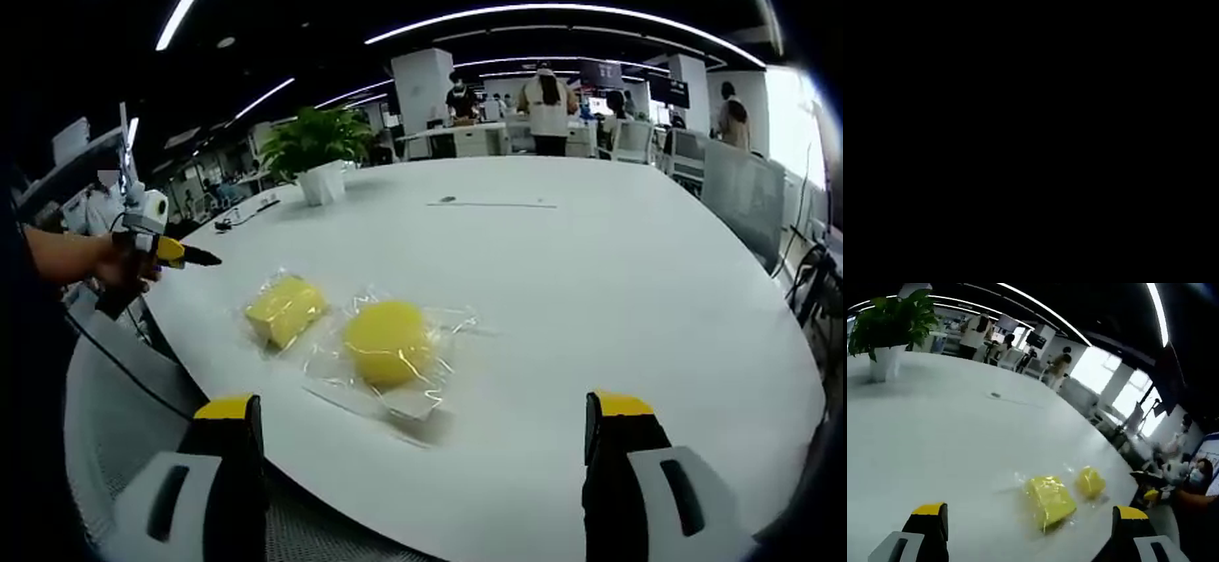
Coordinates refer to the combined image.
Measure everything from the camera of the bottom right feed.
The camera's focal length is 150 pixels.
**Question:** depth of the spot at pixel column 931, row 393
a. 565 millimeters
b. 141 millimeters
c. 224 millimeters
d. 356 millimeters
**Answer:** d

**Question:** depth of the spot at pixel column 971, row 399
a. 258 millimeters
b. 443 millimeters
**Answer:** b

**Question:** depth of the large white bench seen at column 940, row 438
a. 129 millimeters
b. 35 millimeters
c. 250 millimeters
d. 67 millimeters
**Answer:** c

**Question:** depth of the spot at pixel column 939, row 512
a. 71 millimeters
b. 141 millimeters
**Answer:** a

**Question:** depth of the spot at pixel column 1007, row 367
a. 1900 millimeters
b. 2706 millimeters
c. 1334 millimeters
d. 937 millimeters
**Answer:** b

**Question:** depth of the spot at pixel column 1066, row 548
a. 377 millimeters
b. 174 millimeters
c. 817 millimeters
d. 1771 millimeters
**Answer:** b

